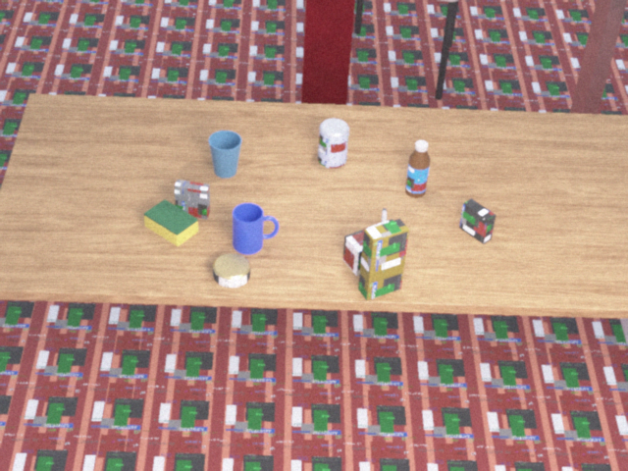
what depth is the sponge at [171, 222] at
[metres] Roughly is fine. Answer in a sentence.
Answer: The sponge at [171, 222] is at a depth of 2.7 m.
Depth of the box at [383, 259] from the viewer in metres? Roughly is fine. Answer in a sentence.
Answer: The box at [383, 259] appears at a camera distance of 2.5 m.
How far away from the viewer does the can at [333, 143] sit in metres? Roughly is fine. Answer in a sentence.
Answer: From the lens, the can at [333, 143] is about 2.9 m away.
